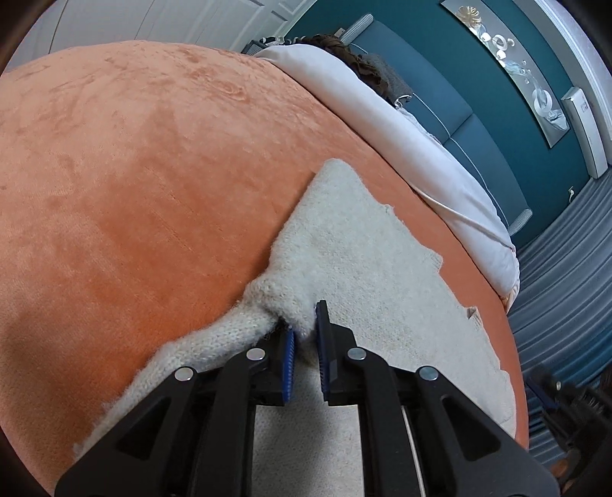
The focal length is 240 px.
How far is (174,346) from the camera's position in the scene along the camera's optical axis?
0.069 meters

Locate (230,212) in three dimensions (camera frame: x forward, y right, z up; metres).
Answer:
(0.132, -0.044, 0.021)

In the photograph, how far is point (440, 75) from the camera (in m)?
1.044

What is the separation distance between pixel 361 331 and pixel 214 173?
13.8 centimetres

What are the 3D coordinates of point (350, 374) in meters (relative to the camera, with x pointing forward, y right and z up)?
(0.071, 0.015, -0.043)

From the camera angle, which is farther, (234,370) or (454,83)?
(454,83)

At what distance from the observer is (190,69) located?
0.209 meters

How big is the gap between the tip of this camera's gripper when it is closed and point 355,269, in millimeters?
56

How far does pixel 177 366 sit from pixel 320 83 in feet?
2.326

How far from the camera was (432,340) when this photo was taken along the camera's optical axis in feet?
0.613

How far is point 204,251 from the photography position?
0.348 feet

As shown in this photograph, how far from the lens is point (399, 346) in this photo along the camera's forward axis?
0.154 m

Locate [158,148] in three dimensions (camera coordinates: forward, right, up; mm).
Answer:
(118, -93, 64)

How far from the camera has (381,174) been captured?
0.467 meters

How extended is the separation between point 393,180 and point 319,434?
0.539 m

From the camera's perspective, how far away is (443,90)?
108.6 centimetres

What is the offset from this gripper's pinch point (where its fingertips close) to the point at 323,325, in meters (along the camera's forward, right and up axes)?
(-0.034, 0.008, 0.002)

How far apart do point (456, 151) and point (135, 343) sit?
173.2 cm

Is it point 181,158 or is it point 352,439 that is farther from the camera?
point 181,158

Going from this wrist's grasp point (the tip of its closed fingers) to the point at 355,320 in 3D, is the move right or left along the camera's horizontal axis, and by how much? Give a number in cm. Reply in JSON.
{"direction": "right", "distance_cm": 3.2}

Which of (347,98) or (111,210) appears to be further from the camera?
(347,98)

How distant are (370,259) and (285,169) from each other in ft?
0.356

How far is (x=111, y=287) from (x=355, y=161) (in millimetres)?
388

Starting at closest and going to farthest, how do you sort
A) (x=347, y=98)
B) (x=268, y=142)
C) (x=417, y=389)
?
(x=417, y=389) < (x=268, y=142) < (x=347, y=98)

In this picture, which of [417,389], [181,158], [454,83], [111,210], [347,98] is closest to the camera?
[417,389]

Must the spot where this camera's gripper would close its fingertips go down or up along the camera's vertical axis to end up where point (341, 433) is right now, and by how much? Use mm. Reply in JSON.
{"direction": "down", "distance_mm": 59}

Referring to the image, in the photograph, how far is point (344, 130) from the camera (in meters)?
0.508
